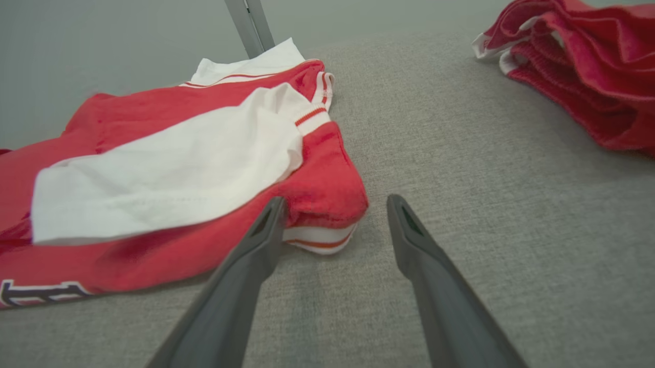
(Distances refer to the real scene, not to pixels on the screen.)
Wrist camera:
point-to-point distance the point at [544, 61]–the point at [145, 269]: 26 cm
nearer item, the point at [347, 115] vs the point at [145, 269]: The point at [145, 269]
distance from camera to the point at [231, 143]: 13 cm
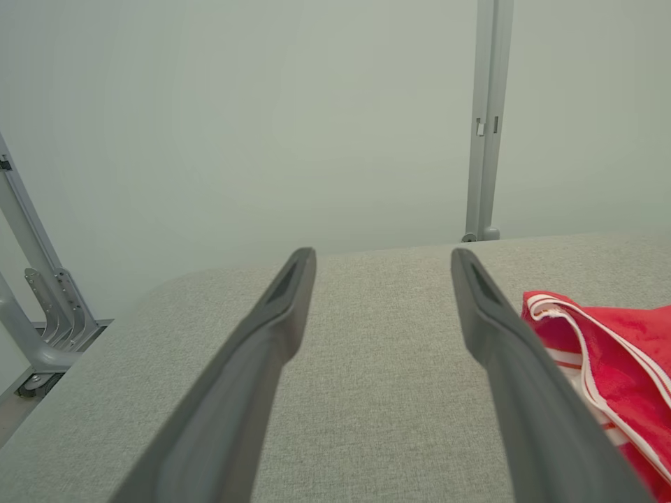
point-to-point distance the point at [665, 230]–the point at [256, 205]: 75 cm
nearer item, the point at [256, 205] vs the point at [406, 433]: The point at [406, 433]
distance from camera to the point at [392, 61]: 64 cm
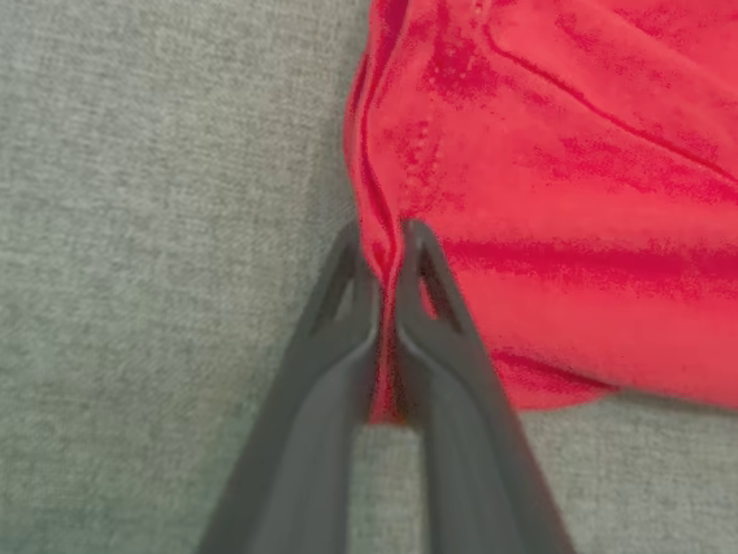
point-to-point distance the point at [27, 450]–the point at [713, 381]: 13 cm
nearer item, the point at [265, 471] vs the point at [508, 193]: The point at [265, 471]
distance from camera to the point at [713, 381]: 13 cm
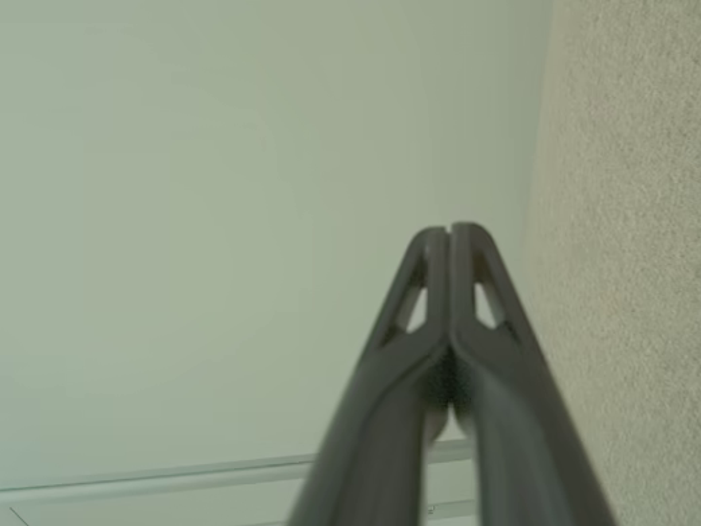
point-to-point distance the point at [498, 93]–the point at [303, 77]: 24 cm
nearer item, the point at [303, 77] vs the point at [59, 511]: The point at [303, 77]
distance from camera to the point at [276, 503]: 141 cm
